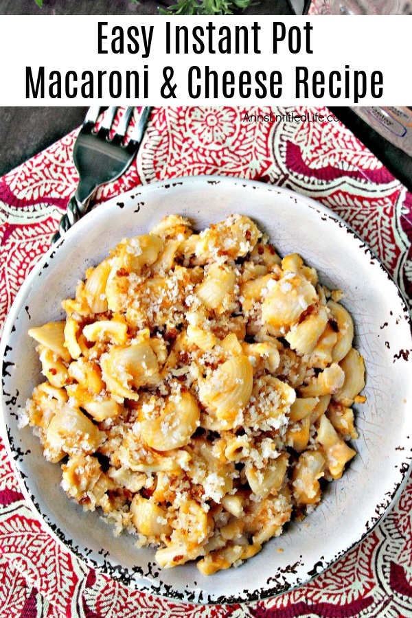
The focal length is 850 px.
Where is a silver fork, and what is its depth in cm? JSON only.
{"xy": [101, 158], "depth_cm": 39.7}
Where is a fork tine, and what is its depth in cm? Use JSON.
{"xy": [141, 124], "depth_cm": 39.7}
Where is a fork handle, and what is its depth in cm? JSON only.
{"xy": [70, 217], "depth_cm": 39.6}
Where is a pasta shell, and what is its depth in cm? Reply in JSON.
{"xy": [229, 387], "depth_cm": 33.9}
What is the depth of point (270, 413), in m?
0.346
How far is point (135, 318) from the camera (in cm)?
34.9
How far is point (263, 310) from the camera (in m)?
0.355
